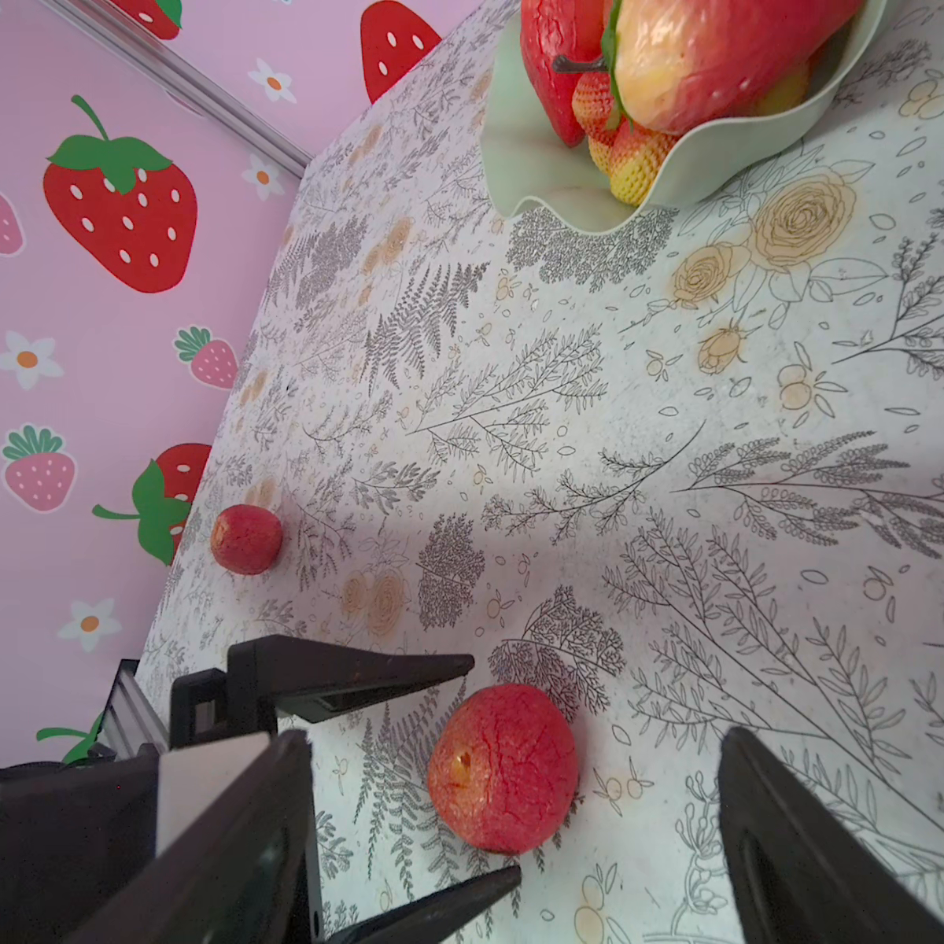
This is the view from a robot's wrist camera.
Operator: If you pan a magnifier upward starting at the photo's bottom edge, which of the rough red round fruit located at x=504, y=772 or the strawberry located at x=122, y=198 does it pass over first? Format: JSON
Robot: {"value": "the rough red round fruit"}
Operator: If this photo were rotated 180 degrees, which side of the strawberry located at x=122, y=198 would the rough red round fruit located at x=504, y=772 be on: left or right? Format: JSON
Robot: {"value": "left"}
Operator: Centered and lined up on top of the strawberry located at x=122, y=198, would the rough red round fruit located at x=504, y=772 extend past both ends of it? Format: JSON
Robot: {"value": "no"}
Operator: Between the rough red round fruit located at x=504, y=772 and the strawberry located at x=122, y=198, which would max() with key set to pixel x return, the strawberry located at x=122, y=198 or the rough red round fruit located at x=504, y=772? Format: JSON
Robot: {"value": "the rough red round fruit"}
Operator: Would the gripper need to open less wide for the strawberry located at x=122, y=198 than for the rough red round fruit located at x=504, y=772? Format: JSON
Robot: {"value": "no"}
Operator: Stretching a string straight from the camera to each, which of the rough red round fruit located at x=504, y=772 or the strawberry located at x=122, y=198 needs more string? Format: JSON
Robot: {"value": "the strawberry"}
